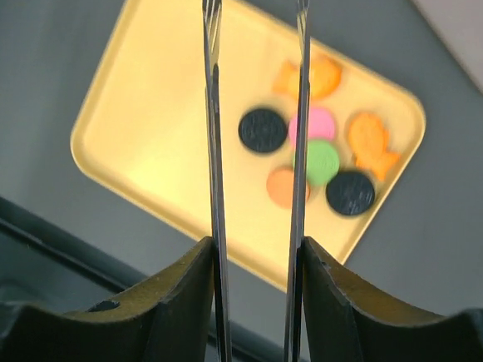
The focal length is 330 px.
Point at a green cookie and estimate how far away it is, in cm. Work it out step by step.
Pixel: (322, 154)
Edges: (323, 140), (323, 184)
Size in pixels = 184 - 140 = 44 px
Actual size ≈ 4.2 cm
Distance from the camera = focal length * actual size / size in pixels = 330 * 4.2 / 44 = 31.5 cm
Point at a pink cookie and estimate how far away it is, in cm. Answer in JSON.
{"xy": [322, 126], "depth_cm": 30.7}
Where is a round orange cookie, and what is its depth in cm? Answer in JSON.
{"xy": [279, 183], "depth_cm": 31.6}
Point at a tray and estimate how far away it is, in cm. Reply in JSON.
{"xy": [139, 139], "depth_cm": 33.9}
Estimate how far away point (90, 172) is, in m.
0.342
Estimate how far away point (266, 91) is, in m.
0.316
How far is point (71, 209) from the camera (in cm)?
36.3
